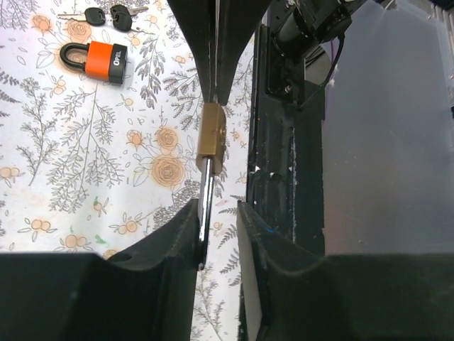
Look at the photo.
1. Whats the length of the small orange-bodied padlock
74 millimetres
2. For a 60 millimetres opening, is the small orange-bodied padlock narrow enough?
yes
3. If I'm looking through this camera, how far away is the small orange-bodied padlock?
320 millimetres
